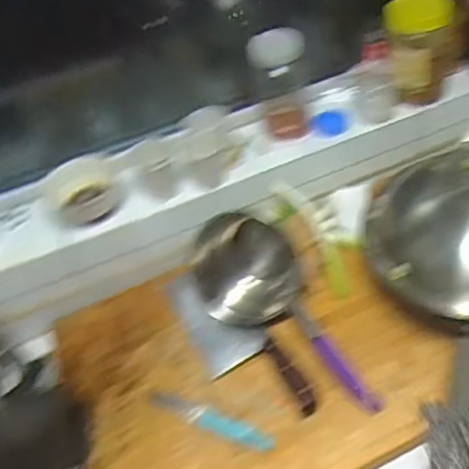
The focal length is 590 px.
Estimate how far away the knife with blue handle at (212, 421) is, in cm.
72.8
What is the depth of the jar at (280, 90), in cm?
95.1
